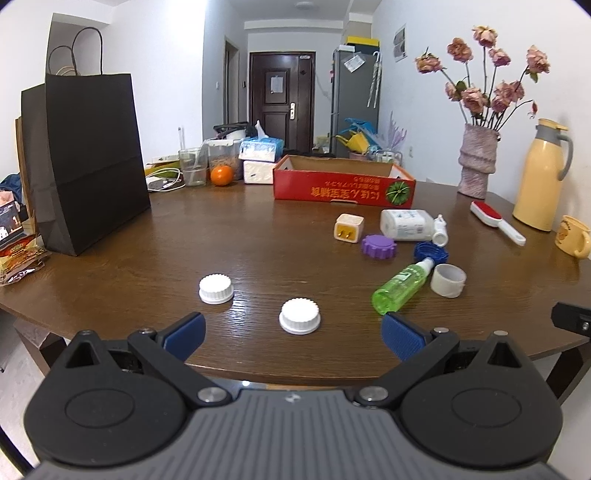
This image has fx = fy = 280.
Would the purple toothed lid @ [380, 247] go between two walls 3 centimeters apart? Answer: No
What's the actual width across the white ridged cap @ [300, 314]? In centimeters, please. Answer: About 4 centimeters.
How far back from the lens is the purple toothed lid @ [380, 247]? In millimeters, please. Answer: The depth is 397 millimeters.
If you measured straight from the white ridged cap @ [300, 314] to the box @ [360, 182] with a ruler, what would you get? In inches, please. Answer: roughly 16 inches
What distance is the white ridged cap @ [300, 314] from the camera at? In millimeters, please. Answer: The depth is 267 millimeters.
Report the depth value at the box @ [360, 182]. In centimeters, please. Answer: 59 centimeters or so.
